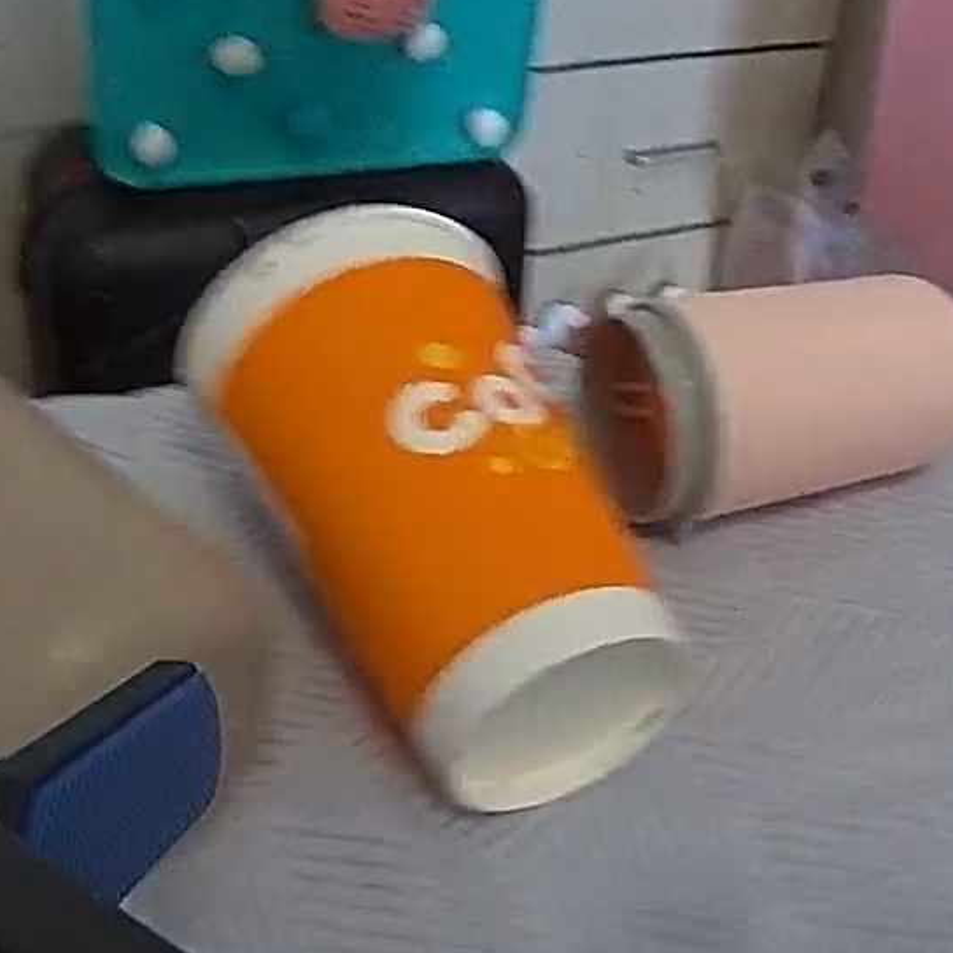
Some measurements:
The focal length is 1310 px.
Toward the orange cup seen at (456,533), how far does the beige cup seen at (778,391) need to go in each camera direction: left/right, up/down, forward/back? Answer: Left 75 mm, down 28 mm, back 81 mm.
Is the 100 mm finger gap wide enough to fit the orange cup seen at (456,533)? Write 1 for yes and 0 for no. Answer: 1
